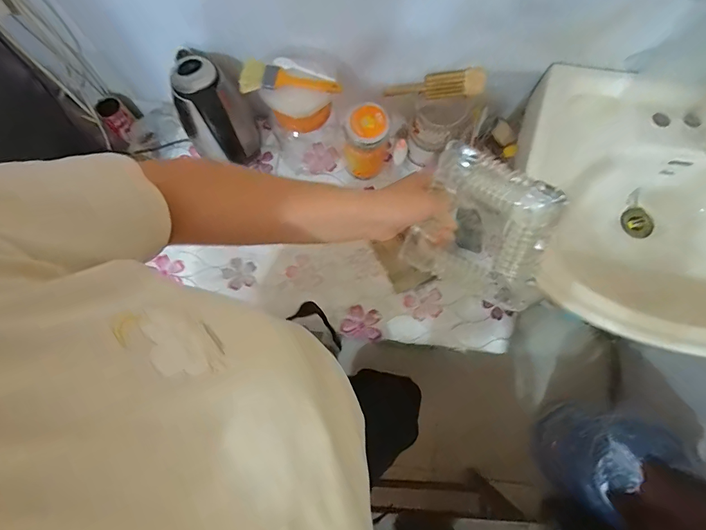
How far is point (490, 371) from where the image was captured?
1.42 m

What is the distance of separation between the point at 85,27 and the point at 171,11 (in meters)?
0.20

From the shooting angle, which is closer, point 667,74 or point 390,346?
point 667,74

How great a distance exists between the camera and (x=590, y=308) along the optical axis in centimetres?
60.2

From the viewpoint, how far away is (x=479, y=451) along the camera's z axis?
1365 millimetres

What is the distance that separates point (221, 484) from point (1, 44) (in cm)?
104.1

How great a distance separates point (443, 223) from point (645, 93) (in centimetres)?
52.6

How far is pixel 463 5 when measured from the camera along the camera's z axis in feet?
2.00

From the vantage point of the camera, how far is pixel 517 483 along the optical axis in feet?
4.18

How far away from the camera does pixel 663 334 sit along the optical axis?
1.935ft

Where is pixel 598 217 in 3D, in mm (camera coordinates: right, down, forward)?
(496, -96, 768)

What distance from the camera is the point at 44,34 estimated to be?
78.7 centimetres

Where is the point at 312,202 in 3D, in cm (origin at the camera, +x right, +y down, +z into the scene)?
(-3.9, -6.0, 36.6)

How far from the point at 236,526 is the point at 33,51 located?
106.0 cm

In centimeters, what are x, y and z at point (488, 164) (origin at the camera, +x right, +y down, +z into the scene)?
(15.9, -11.9, 44.8)

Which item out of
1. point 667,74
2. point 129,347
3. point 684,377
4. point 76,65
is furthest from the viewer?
point 684,377

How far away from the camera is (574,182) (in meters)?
0.69

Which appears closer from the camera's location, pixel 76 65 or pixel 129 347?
pixel 129 347

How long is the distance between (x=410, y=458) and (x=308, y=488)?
4.400 feet

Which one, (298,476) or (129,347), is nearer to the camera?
(129,347)

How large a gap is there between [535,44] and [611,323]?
0.48m

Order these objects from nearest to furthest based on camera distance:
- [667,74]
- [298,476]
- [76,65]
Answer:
[298,476] → [667,74] → [76,65]

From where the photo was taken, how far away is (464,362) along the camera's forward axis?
1.46 metres
